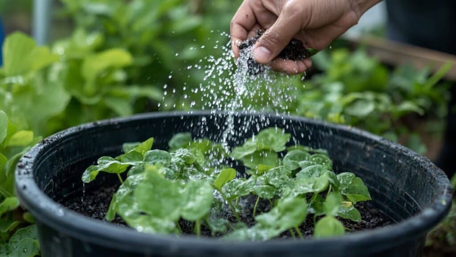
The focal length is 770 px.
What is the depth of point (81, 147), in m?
1.138
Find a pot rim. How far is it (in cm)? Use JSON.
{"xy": [190, 242], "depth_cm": 80.1}
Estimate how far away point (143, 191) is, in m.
0.890
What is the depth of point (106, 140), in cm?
118.6
